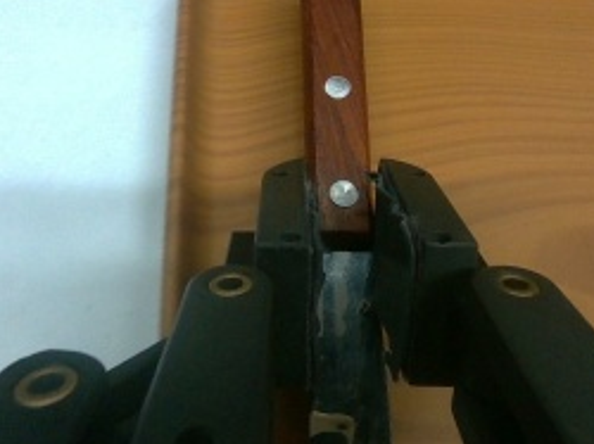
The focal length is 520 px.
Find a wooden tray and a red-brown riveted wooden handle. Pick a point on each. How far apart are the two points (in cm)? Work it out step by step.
Wooden tray: at (561, 81), depth: about 15.9 cm
Red-brown riveted wooden handle: at (333, 46), depth: about 11.2 cm
Offset across the image: about 7.4 cm
Depth offset = 15.9 - 11.2 = 4.7 cm
Distance = sqrt(offset across the image^2 + depth offset^2) = sqrt(7.4^2 + 4.7^2) = 8.8 cm
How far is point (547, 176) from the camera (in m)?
0.141
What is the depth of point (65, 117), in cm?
13.9
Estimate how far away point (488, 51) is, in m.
0.162
